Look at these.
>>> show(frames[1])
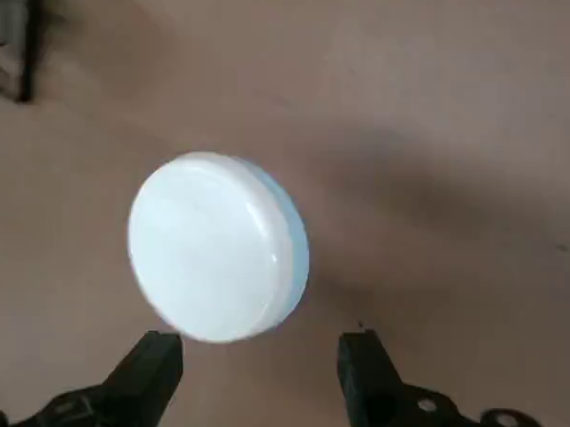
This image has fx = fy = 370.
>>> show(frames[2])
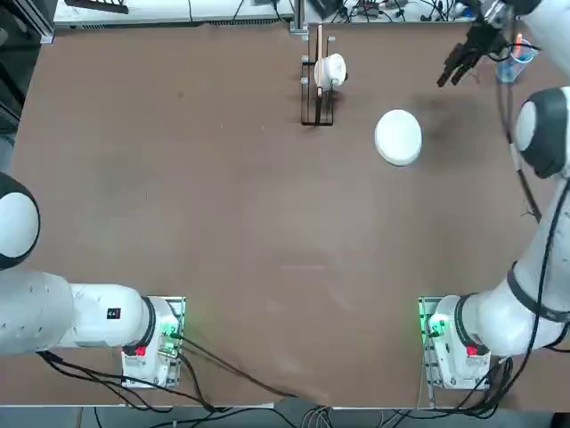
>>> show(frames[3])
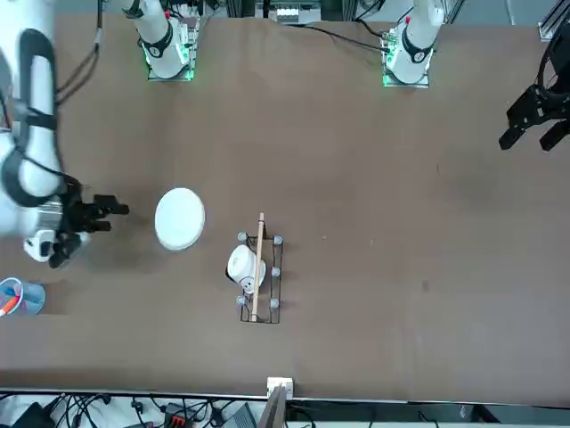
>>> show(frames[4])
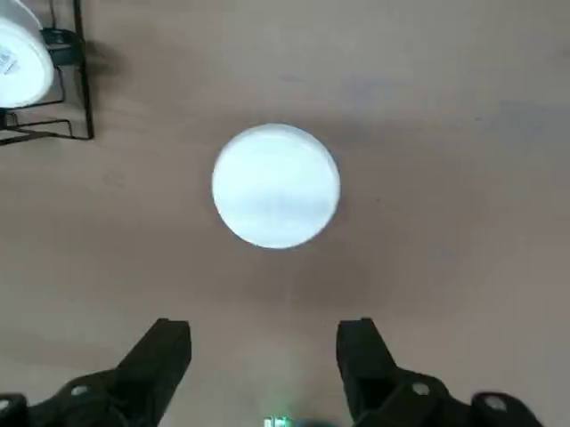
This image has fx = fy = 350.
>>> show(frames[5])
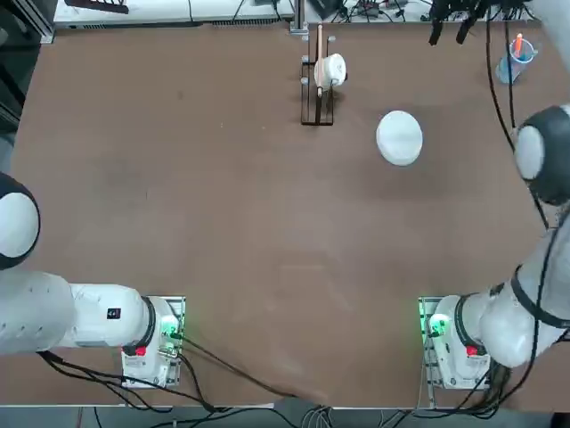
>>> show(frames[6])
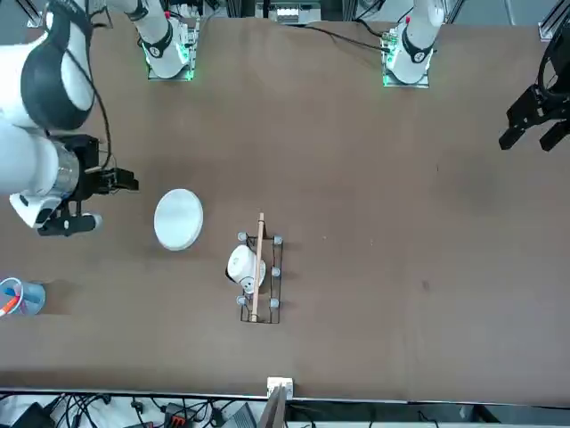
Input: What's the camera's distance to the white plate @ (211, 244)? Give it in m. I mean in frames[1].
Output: 0.323m
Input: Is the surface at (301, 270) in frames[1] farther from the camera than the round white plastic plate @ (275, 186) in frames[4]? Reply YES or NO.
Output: NO
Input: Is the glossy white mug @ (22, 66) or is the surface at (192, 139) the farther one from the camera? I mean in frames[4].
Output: The surface at (192, 139)
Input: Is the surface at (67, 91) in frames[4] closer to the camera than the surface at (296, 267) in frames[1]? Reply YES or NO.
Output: NO
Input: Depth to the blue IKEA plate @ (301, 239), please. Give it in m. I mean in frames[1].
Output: 0.313m
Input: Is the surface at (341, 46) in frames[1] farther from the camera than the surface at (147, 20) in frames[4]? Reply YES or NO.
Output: NO
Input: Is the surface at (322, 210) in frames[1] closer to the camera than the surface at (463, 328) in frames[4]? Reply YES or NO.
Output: YES
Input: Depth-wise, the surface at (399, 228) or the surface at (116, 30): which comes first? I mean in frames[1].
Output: The surface at (399, 228)
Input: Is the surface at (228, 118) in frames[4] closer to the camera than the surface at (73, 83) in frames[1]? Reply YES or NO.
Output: NO
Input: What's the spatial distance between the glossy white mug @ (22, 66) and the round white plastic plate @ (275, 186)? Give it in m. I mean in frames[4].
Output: 0.296m
